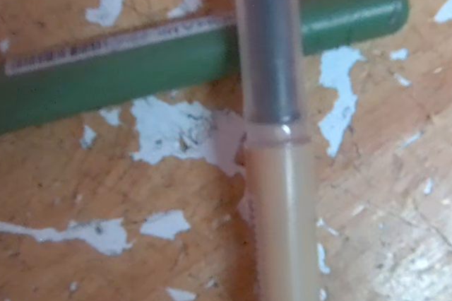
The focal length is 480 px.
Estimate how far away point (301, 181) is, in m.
0.084
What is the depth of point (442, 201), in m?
0.101
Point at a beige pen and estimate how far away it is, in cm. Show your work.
Pixel: (282, 185)
Opposite edges: (253, 216), (315, 212)
Apparent size = sqrt((315 - 253)^2 + (216 - 212)^2) = 62 px
True size: about 1.1 cm
Depth = focal length * true size / apparent size = 480 * 1.1 / 62 = 8.5 cm
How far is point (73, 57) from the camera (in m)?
0.083
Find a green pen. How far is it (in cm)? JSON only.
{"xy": [22, 91], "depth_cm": 8.2}
